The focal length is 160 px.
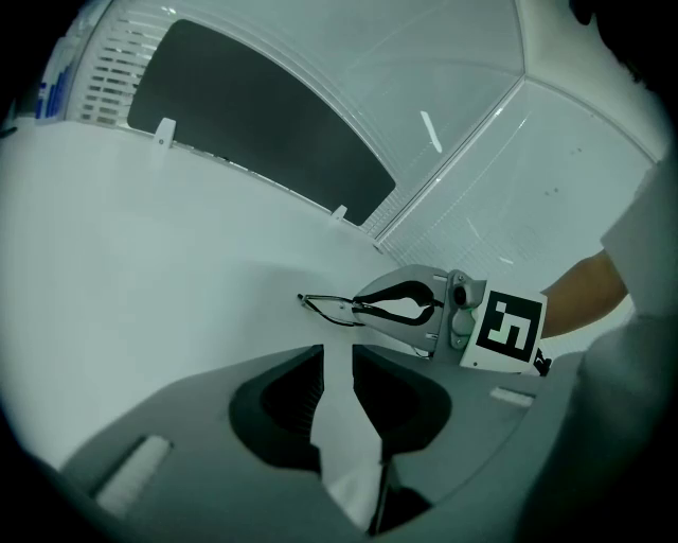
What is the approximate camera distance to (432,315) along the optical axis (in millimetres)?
155

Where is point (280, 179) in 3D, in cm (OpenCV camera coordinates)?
(-15.9, -24.0, 38.1)

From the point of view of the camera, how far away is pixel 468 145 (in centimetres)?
57.3

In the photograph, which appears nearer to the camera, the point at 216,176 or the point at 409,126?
the point at 216,176

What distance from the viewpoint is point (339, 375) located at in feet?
0.48

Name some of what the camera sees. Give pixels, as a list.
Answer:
- dark panel [255,111]
- glasses [326,309]

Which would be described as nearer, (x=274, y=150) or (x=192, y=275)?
(x=192, y=275)

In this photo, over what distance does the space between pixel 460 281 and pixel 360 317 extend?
4.67 inches

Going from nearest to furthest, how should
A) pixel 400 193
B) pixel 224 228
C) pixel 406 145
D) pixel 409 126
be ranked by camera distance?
pixel 224 228
pixel 409 126
pixel 406 145
pixel 400 193

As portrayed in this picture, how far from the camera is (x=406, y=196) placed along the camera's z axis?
2.410 ft

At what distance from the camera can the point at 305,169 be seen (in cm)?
39.0

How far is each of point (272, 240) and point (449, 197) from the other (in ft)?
2.74

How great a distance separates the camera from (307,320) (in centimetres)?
17.2

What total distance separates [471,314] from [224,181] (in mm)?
422

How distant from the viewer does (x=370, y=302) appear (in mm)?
194

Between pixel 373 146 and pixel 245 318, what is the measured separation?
0.60 metres

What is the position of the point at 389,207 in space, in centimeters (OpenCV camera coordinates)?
(24.4, -30.7, 74.0)

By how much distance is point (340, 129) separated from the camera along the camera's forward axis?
342 millimetres
